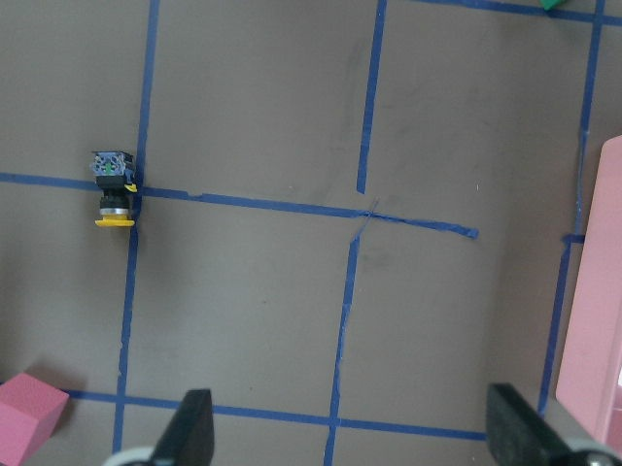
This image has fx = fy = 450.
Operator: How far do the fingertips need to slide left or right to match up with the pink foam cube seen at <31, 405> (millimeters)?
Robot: That's 307 millimeters to the left.
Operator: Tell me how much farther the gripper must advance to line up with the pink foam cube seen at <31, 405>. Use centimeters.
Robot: Approximately 29 centimeters.
